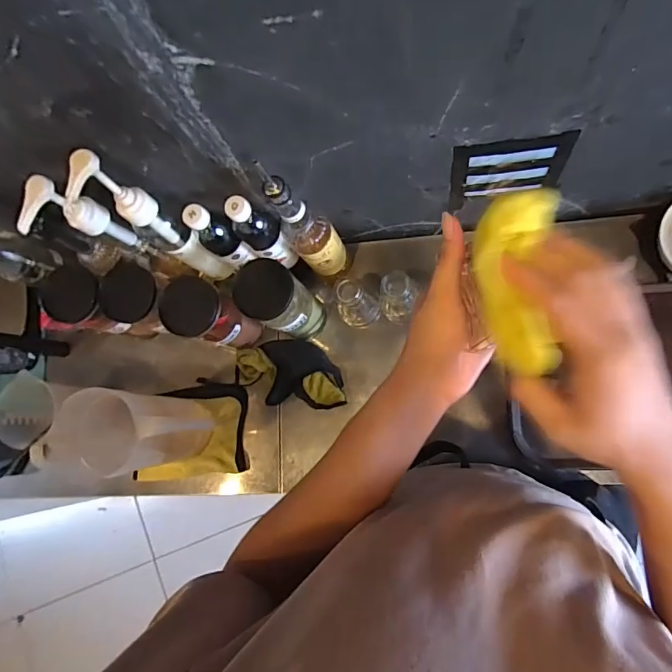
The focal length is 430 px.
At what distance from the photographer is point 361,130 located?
52.3cm

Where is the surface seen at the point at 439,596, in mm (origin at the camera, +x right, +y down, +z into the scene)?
(62, 155, 237)

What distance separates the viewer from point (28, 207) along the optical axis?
0.591m

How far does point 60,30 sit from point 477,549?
53.1 centimetres

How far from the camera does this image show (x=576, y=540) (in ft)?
1.027

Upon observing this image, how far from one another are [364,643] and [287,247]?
0.615 metres

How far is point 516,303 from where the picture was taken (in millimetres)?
263

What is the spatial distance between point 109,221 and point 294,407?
40.1 centimetres

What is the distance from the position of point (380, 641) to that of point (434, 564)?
72 mm

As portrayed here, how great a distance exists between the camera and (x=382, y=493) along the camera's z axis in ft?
1.193

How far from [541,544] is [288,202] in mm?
493

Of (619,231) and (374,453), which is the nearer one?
(374,453)

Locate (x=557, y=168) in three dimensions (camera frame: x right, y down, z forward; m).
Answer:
(0.309, -0.228, 0.579)

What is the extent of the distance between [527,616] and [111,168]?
650 millimetres

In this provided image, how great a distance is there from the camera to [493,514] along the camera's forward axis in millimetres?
326

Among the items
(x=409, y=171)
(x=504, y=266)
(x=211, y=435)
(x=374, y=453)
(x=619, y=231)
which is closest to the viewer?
(x=504, y=266)

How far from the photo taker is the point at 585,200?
0.673 metres

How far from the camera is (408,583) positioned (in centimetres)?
24.6

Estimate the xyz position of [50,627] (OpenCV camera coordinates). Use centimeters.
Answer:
(-105.9, 110.4, 167.1)

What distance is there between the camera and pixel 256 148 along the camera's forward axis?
0.572m

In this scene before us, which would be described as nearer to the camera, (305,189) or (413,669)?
(413,669)

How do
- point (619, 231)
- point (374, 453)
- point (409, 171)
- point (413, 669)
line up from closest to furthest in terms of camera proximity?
point (413, 669) < point (374, 453) < point (409, 171) < point (619, 231)

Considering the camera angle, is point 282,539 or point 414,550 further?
point 282,539
